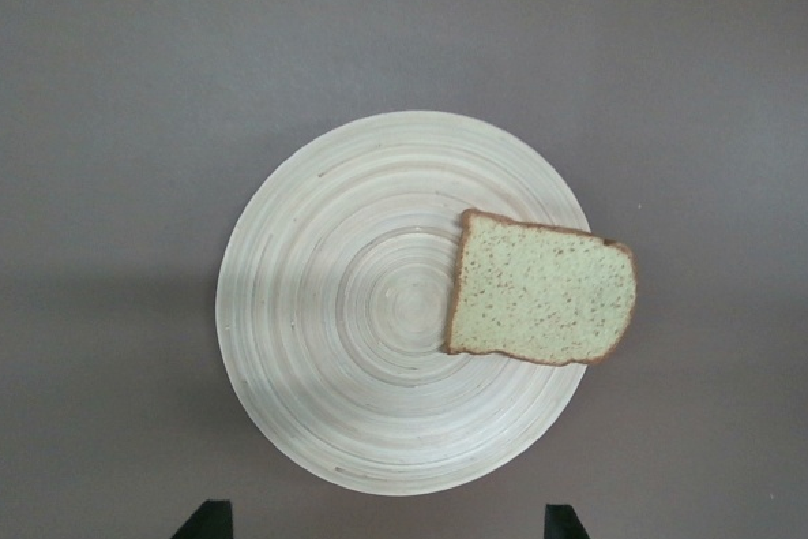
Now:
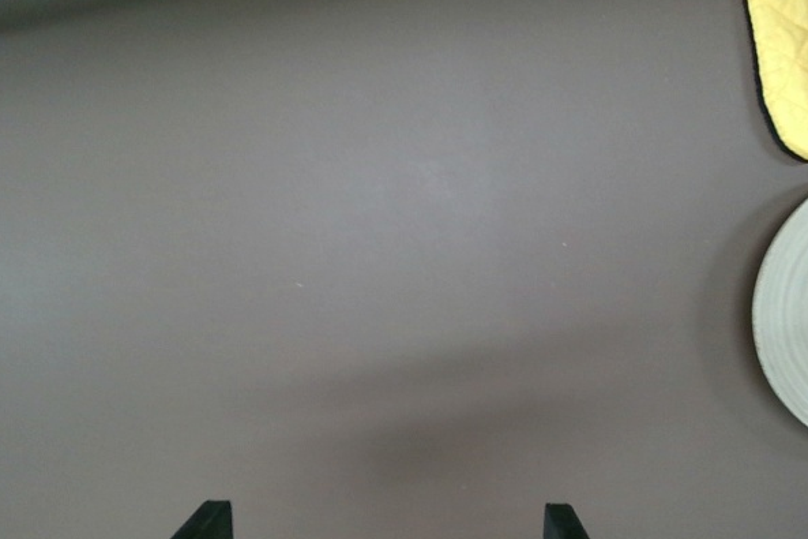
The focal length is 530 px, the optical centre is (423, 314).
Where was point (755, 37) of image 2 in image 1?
out of view
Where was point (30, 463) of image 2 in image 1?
out of view
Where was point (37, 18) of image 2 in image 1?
out of view
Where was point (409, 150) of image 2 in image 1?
[509, 30]
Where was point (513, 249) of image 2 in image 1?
[588, 195]
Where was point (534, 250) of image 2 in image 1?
[609, 204]
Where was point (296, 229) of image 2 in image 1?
[334, 87]
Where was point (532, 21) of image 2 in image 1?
out of view
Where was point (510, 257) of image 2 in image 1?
[582, 204]
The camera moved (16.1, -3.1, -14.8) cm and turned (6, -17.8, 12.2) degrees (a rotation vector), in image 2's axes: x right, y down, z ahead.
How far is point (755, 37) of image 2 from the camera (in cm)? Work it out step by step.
In image 1: out of view, so can't triangulate
Estimated depth ≈ 51.4 cm
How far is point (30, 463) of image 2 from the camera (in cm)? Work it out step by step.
In image 1: out of view, so can't triangulate
Estimated depth ≈ 58.7 cm
